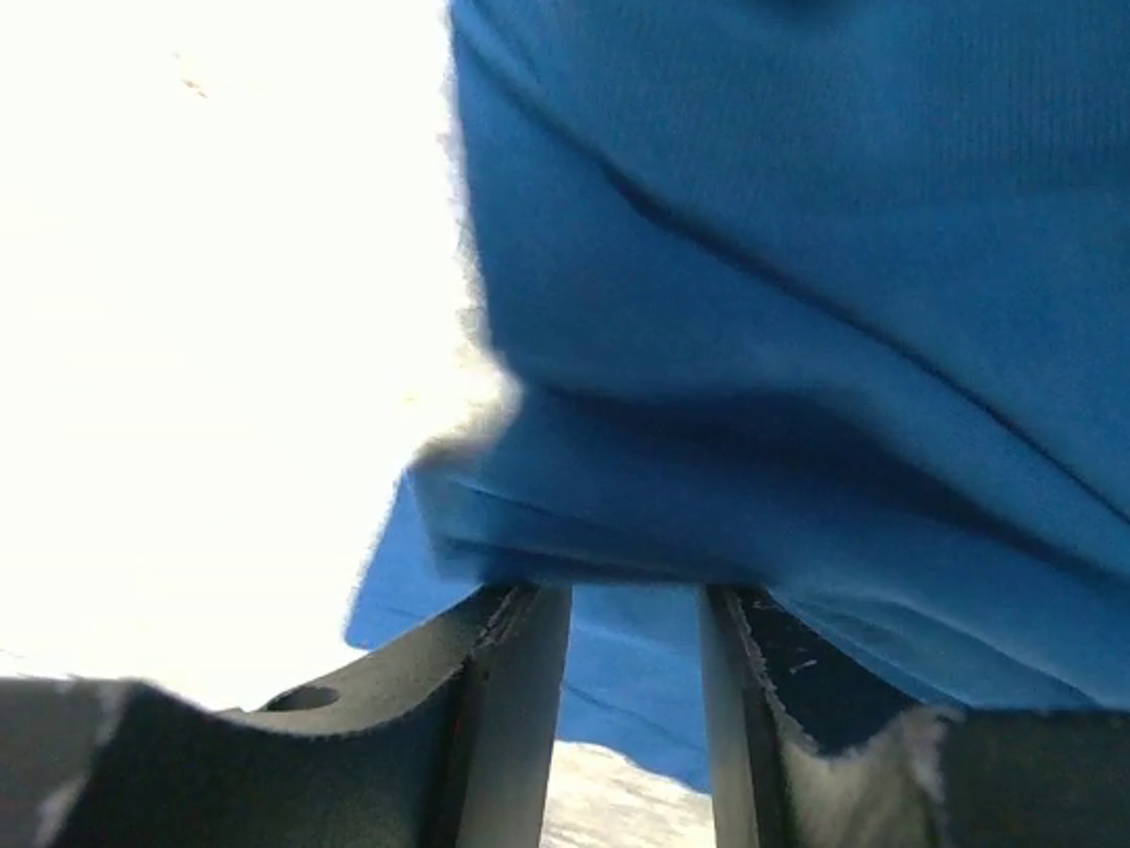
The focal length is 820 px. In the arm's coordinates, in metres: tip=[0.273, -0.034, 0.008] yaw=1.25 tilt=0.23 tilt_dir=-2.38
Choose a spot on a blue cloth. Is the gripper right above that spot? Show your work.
Blue cloth: pixel (911, 272)
Spot straight below the gripper: (632, 553)
Error right in the image: about 0.037 m
Error up in the image: about 0.060 m
Image right, in the arm's axes = (cos(yaw), sin(yaw)) = (cos(1.25), sin(1.25)) = (0.315, 0.949)
Image up, in the arm's axes = (-sin(yaw), cos(yaw)) = (-0.949, 0.315)
Move = error right * image right + error up * image up = 0.037 * (0.315, 0.949) + 0.060 * (-0.949, 0.315) = (-0.045, 0.054) m
Target = tip + move = (0.273, -0.034) + (-0.045, 0.054) = (0.228, 0.020) m
Distance to move = sqrt((-0.045)^2 + 0.054^2) = 0.070 m
Lined up (within 0.02 m)? 0.070 >= 0.02, so no
